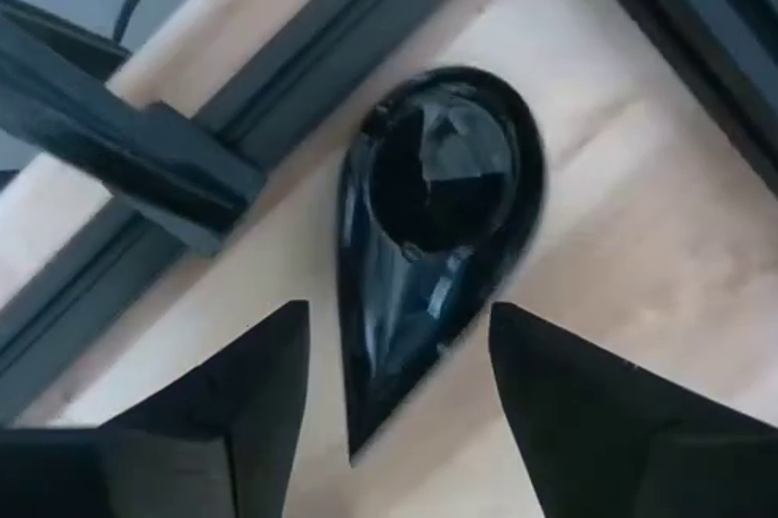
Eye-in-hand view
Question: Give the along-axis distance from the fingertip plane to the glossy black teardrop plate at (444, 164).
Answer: Close to 2.9 centimeters.

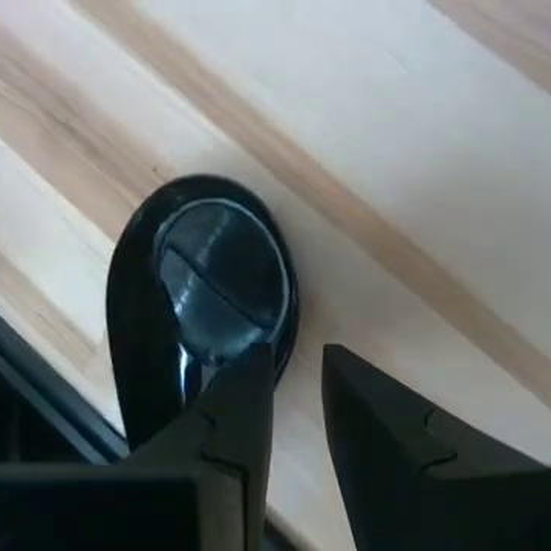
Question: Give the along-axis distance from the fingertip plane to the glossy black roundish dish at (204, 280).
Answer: Close to 1.4 centimeters.

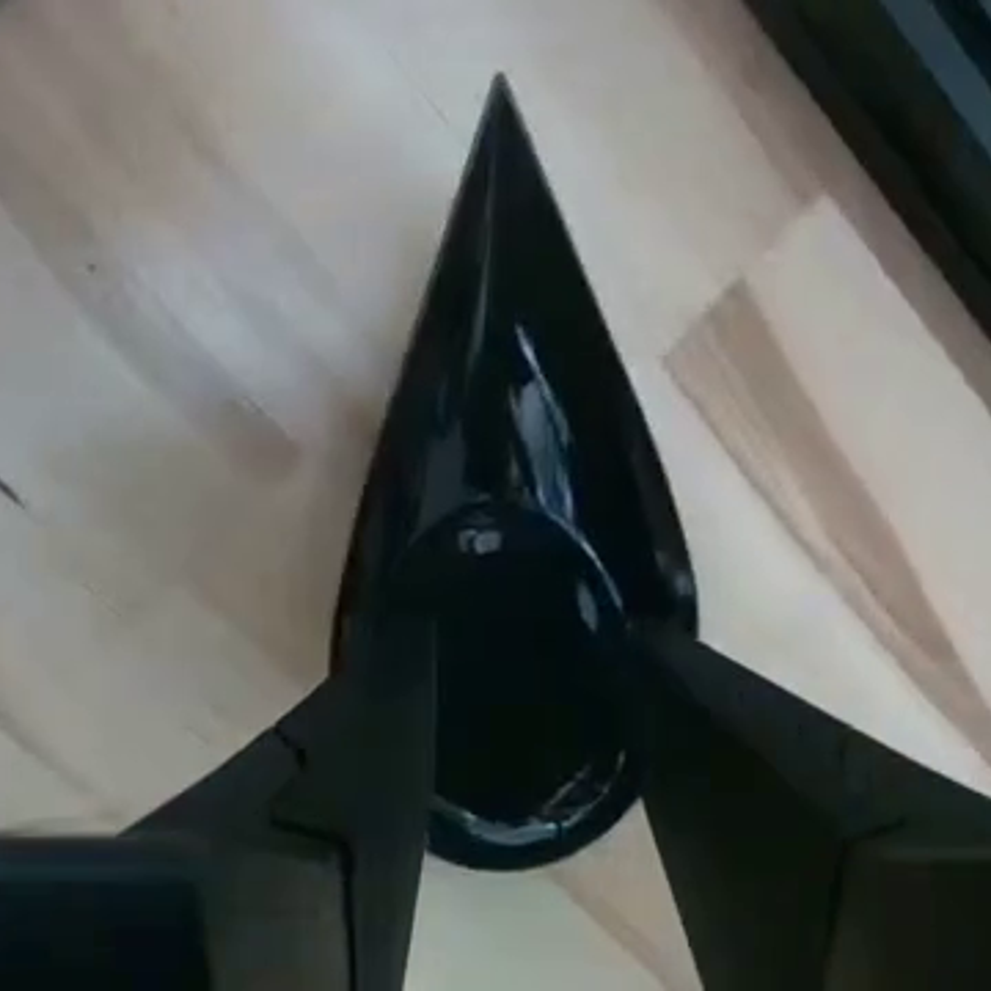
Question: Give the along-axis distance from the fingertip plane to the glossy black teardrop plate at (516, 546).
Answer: Close to 0.6 centimeters.

